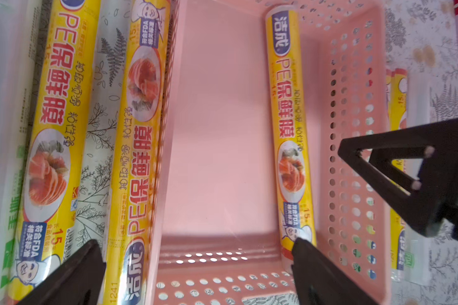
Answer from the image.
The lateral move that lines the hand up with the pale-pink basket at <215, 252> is 16 millimeters right.
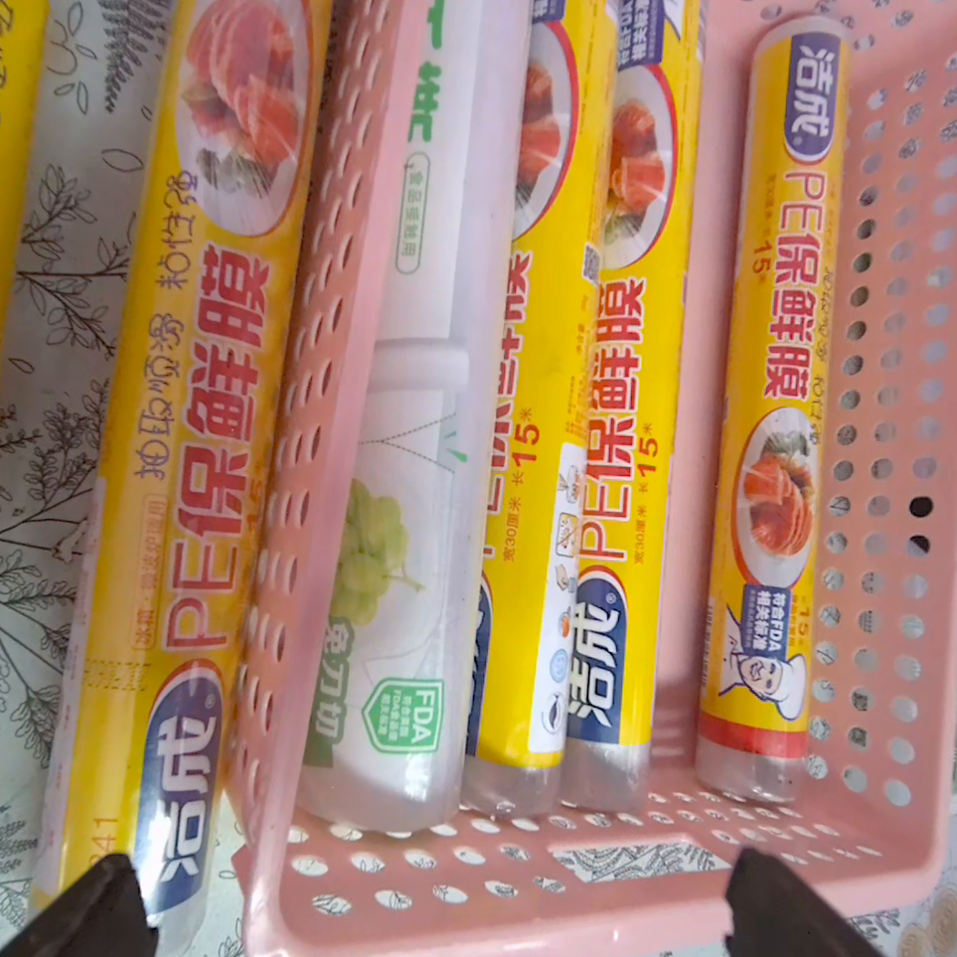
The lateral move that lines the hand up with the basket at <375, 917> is 16 millimeters left.
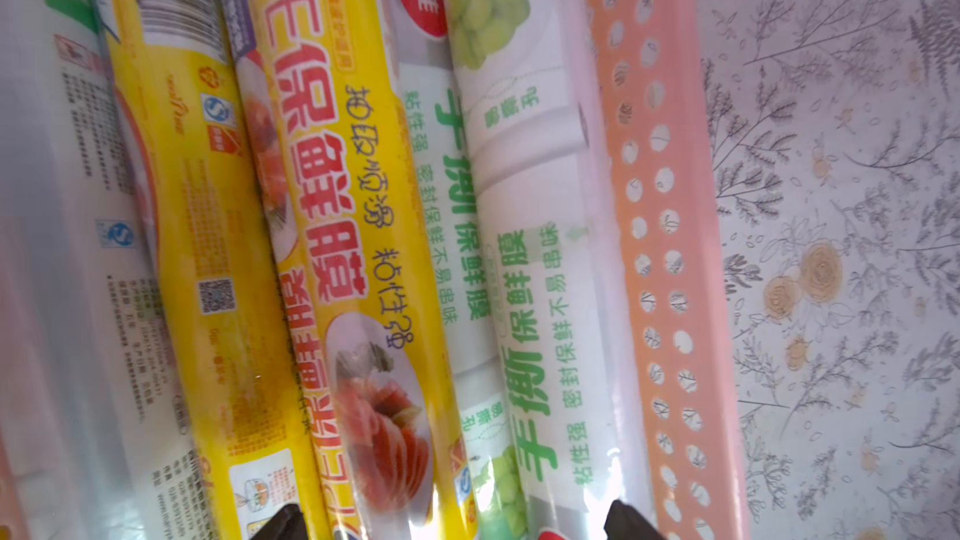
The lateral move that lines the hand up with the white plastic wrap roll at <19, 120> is 128 millimeters left.
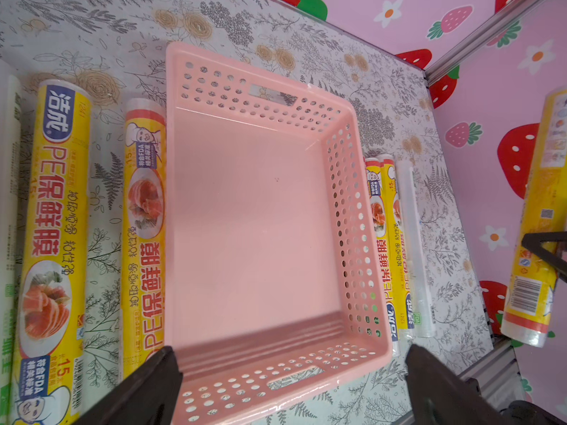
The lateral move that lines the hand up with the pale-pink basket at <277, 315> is 26 millimeters left.
